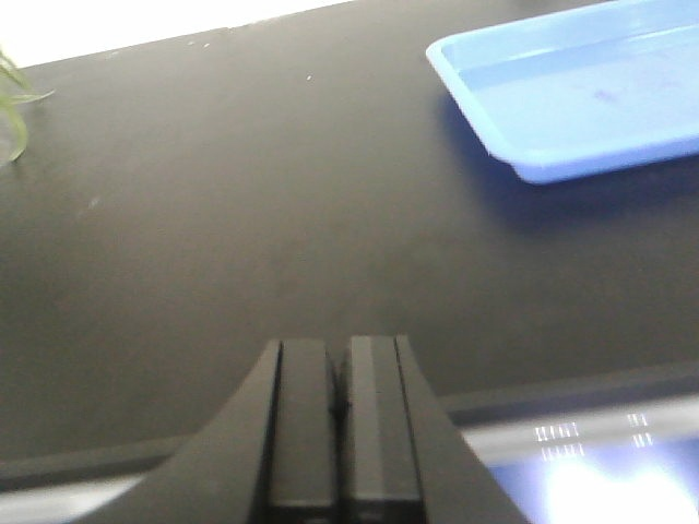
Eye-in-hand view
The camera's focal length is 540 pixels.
1. Estimate depth: the point at x=93, y=188.
From the viewpoint of this photo, the point at x=93, y=188 is 48.4 centimeters away.
2. Please report the distance between the lens and the point at x=96, y=270.
The point at x=96, y=270 appears at a camera distance of 38.1 centimeters.
3. Need the closer of the point at x=580, y=438 and the point at x=470, y=239 to the camera.
In the comparison between the point at x=580, y=438 and the point at x=470, y=239, the closer to the camera is the point at x=580, y=438.
4. How far apart, point to point, are the point at x=616, y=378 and the point at x=678, y=157?
The Euclidean distance from the point at x=616, y=378 to the point at x=678, y=157 measures 19.0 centimeters.
5. Tell me how far into the scene the point at x=616, y=378 sits, measured from the camera.
In camera coordinates, the point at x=616, y=378 has a depth of 24.3 centimeters.
